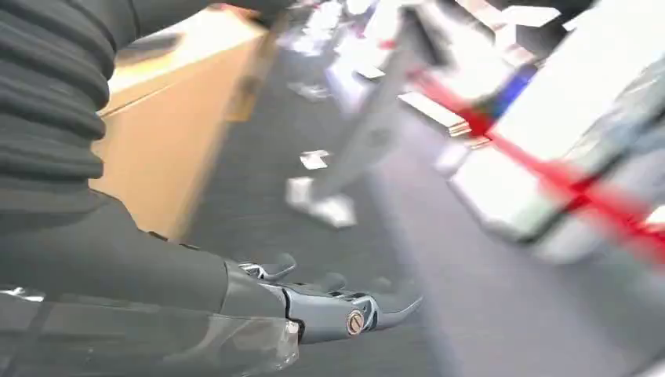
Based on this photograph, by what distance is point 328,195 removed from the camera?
70.80 inches

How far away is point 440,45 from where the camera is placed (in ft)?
4.270
